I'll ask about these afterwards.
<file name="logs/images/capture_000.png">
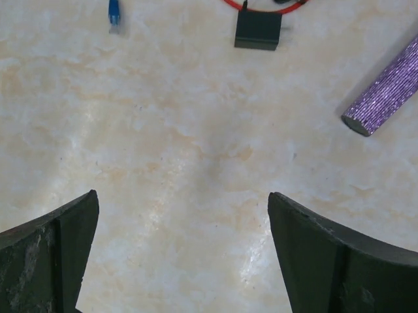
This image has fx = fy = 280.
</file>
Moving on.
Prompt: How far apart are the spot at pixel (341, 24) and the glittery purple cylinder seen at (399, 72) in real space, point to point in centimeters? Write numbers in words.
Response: Nine centimetres.

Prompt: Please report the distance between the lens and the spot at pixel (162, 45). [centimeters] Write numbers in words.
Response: Thirty-four centimetres.

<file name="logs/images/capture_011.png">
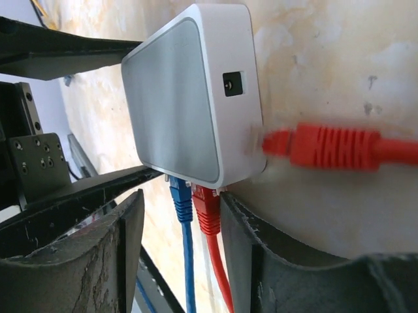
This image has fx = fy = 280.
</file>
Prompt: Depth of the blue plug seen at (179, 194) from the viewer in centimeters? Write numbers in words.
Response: Sixteen centimetres.

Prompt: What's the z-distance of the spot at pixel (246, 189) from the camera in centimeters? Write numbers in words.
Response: Thirteen centimetres.

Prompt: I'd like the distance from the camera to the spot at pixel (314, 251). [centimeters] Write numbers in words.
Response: Eight centimetres.

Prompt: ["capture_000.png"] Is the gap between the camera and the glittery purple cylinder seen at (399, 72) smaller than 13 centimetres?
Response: No.

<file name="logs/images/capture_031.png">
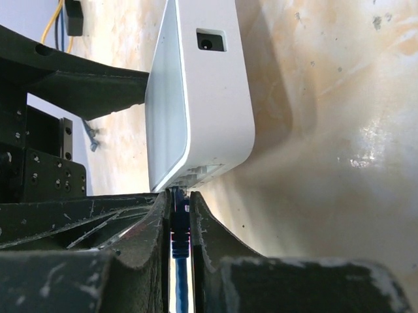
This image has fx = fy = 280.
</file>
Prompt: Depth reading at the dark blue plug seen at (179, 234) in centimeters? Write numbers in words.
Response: Twelve centimetres.

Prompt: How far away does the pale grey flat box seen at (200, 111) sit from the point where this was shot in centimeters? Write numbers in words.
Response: Nine centimetres.

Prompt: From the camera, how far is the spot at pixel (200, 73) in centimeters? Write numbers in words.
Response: Nine centimetres.

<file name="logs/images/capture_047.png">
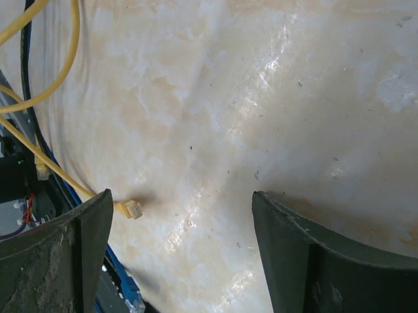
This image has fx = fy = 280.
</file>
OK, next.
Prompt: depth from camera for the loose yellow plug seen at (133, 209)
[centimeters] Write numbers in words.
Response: Twenty-two centimetres.

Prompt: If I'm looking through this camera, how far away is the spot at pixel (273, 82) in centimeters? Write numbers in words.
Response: Fourteen centimetres.

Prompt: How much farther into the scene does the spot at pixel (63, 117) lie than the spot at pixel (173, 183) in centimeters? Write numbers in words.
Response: Ten centimetres.

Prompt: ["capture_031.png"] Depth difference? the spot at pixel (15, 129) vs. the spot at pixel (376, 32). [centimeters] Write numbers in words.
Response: Seven centimetres.

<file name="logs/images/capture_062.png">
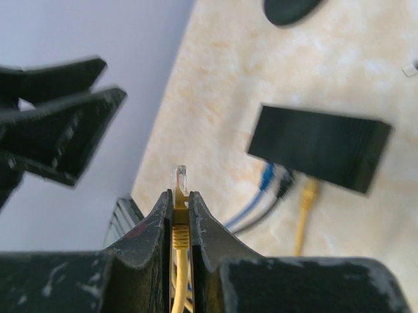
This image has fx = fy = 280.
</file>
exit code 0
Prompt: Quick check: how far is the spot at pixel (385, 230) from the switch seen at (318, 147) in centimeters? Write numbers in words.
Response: Nine centimetres.

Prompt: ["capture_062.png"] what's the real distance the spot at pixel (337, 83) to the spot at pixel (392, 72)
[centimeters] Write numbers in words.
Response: Five centimetres.

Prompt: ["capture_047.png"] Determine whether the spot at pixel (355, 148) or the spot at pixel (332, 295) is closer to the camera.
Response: The spot at pixel (332, 295).

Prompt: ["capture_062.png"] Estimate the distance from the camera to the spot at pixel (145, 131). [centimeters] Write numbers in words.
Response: Seventy-two centimetres.

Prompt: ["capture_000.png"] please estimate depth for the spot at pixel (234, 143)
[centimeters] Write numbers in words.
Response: Thirty-four centimetres.

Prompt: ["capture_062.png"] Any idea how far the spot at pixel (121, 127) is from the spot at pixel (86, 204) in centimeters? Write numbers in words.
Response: Twenty-two centimetres.

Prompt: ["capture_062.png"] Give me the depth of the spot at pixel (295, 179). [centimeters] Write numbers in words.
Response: Thirty-two centimetres.

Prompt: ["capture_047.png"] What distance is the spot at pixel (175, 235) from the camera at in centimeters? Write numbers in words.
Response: Twenty-one centimetres.

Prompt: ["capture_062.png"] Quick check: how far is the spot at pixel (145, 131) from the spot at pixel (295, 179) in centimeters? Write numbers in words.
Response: Forty-nine centimetres.

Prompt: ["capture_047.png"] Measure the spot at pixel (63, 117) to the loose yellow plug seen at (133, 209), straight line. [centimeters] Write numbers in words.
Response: Fifteen centimetres.

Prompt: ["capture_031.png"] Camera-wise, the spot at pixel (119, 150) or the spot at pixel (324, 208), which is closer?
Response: The spot at pixel (324, 208).

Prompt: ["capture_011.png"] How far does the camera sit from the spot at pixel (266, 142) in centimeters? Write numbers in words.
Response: Eleven centimetres.

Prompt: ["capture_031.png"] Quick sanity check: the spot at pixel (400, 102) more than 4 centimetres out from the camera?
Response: Yes.

